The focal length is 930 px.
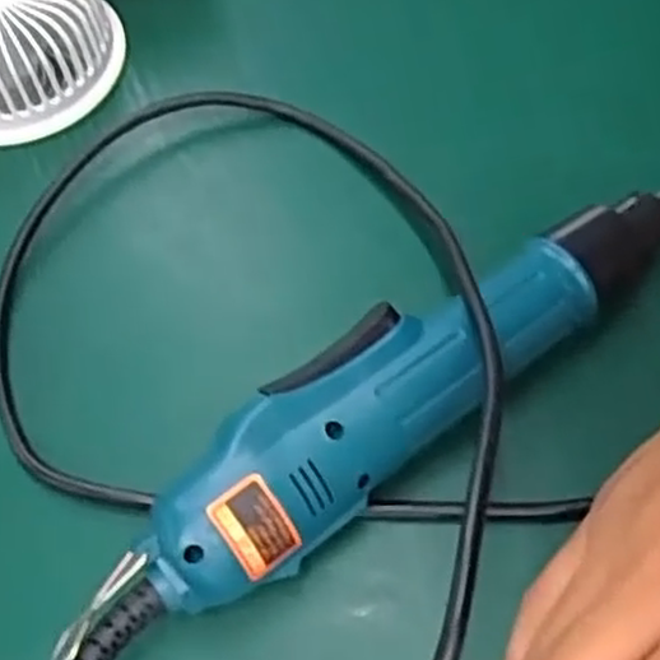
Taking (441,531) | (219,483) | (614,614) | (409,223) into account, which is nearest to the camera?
(614,614)

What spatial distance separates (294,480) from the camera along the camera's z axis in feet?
0.872

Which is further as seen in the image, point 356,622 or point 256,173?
point 256,173

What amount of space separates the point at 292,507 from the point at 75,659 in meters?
0.070

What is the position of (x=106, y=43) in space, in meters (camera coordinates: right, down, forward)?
(-0.092, -0.118, 0.379)

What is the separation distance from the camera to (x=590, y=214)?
1.034ft

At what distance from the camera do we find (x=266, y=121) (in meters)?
0.371

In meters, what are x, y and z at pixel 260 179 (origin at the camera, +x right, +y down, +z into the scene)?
(-0.028, -0.061, 0.372)

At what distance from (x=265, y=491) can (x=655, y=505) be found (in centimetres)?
10.5

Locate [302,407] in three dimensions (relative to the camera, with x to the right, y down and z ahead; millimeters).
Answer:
(-8, 22, 272)

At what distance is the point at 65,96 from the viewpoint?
0.365 meters

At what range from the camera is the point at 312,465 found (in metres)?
0.267

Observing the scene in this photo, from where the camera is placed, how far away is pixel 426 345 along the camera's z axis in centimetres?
28.4

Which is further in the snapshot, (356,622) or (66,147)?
(66,147)

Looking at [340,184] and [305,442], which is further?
[340,184]

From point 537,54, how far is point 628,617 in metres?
0.306

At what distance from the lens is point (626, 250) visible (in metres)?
0.310

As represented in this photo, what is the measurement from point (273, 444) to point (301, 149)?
146 mm

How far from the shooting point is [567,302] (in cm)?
29.7

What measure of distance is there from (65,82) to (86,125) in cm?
1.9

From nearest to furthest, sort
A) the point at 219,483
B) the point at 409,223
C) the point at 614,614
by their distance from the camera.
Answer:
the point at 614,614, the point at 219,483, the point at 409,223

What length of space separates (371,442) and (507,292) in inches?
2.59

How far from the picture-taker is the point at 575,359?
1.084 feet
